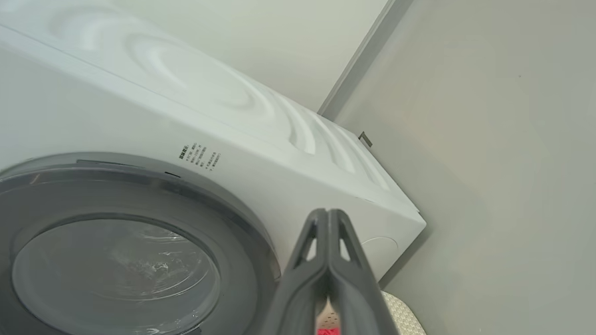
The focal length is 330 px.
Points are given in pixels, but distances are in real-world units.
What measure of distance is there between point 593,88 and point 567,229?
22.1 cm

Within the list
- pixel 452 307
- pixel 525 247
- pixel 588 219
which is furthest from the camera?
pixel 452 307

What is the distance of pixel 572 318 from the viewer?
1.186 feet

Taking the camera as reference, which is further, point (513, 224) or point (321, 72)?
point (321, 72)

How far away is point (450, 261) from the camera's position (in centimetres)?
54.6

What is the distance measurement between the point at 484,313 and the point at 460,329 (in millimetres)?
48

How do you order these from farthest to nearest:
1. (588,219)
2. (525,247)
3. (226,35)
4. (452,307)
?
(226,35)
(452,307)
(525,247)
(588,219)

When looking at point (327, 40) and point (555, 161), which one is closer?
point (555, 161)

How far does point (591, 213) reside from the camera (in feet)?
1.29

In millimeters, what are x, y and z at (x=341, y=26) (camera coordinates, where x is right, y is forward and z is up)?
(123, 955, 403)

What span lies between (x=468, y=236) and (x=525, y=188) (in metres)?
0.12

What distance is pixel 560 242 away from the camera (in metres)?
0.41

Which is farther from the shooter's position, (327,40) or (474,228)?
(327,40)

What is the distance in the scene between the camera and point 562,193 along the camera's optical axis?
0.44 meters

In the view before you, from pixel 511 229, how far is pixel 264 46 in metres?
0.77

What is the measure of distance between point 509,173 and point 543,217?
0.09m

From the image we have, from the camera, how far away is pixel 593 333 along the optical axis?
33.7cm

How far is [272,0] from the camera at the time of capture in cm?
88.9

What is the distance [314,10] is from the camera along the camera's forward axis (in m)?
0.92

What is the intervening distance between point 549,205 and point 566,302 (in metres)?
0.14

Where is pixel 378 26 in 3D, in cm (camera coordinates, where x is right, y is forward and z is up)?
(25.4, 105.2, 44.5)

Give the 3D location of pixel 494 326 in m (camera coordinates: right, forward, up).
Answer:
(0.282, 0.439, -0.227)

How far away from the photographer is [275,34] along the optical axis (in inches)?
36.87
